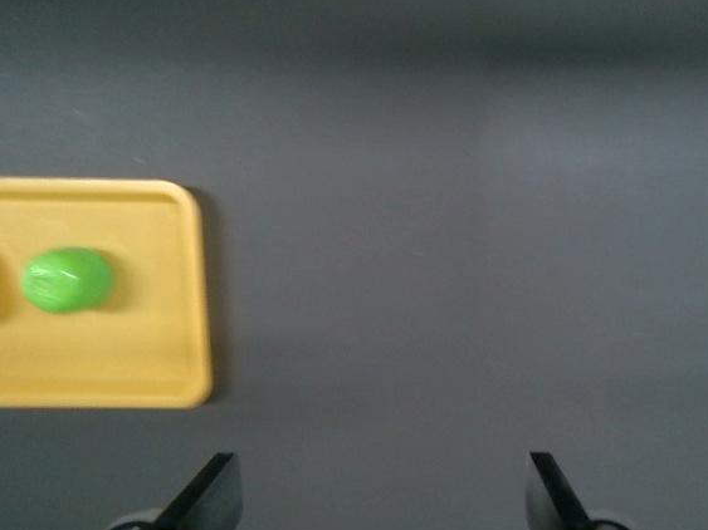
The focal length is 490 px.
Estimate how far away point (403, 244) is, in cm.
57.5
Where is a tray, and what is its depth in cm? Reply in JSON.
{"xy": [135, 352], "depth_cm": 59.4}
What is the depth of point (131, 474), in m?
0.624
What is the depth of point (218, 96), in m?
0.541
